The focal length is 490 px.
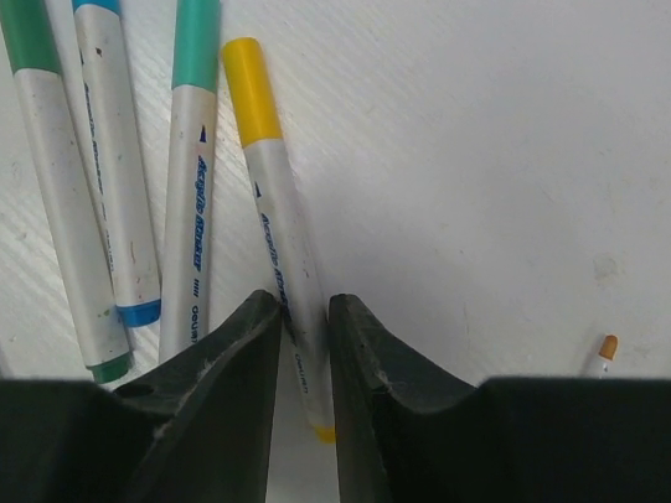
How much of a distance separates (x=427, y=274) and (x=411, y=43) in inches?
2.85

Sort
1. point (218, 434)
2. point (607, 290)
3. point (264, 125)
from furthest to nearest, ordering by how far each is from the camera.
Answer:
point (607, 290)
point (264, 125)
point (218, 434)

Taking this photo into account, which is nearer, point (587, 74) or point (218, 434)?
point (218, 434)

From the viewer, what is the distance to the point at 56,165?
134 millimetres

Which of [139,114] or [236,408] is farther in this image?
[139,114]

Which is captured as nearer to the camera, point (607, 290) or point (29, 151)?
point (29, 151)

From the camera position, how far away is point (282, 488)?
0.155 metres

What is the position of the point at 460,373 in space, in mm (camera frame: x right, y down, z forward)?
(40, 39, 159)

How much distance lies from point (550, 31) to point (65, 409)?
17.1 centimetres

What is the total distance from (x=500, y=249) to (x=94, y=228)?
0.125 metres

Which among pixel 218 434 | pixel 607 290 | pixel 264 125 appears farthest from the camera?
pixel 607 290

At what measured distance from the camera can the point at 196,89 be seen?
0.446ft

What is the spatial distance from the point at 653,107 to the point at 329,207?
0.362 feet

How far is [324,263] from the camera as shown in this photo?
15.2 cm

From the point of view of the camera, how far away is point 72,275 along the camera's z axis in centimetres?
13.6

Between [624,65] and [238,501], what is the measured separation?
16.8cm

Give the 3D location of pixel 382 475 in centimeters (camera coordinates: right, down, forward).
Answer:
(0.6, 2.9, 6.4)

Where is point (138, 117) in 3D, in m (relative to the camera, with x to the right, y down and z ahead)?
(-0.059, -0.040, 0.142)

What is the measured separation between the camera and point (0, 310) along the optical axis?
14.3 centimetres

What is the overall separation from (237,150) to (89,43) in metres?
0.051

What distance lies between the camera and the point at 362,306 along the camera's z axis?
12.5cm

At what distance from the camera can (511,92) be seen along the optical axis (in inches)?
6.11

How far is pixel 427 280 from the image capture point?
0.511 feet
